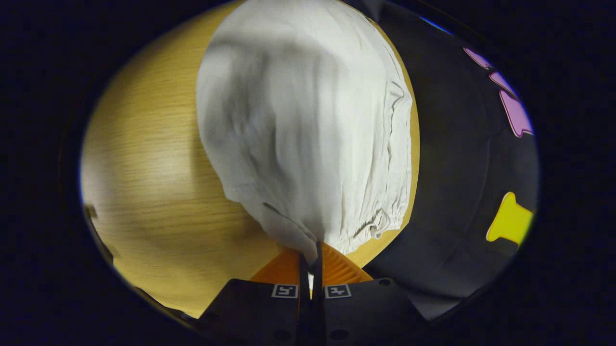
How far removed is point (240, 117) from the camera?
0.283 feet

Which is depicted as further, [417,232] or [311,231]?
[417,232]

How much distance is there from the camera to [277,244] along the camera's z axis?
0.118m

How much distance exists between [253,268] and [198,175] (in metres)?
0.098

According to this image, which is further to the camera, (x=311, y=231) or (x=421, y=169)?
(x=421, y=169)

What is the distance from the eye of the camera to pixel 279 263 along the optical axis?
0.092 m

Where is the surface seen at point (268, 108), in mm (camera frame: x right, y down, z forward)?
(-28, -54, 95)

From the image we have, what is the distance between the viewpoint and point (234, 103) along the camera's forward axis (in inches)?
3.21

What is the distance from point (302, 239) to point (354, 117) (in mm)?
142

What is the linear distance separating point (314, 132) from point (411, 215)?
0.533 meters

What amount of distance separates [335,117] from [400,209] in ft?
0.782

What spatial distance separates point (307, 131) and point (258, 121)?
0.131ft

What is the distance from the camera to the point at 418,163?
0.414 metres

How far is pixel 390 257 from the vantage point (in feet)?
1.462

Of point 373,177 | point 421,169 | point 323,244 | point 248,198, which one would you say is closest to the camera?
point 248,198

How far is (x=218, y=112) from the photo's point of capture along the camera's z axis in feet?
0.252

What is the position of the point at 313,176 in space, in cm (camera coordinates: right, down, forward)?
(0.3, 0.0, 12.5)

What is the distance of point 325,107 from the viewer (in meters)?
0.122

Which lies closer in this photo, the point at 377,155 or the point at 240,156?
the point at 240,156

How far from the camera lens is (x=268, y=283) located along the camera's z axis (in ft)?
0.194

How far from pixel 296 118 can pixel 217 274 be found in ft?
0.514

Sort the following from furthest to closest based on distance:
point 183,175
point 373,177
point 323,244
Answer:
point 373,177 > point 323,244 > point 183,175

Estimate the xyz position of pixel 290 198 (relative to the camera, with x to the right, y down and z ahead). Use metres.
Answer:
(-0.014, 0.019, 0.115)
